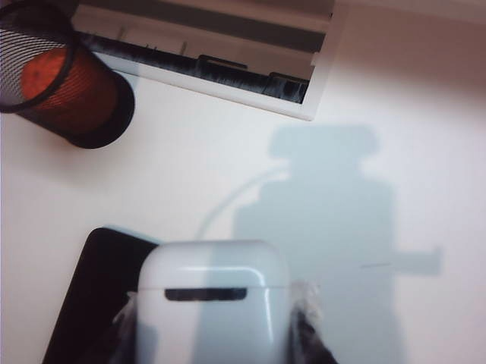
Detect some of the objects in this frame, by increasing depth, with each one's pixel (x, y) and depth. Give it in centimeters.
black mesh pen holder: [49, 79], 26.9 cm
orange ball: [86, 97], 28.1 cm
black smartphone: [110, 262], 29.8 cm

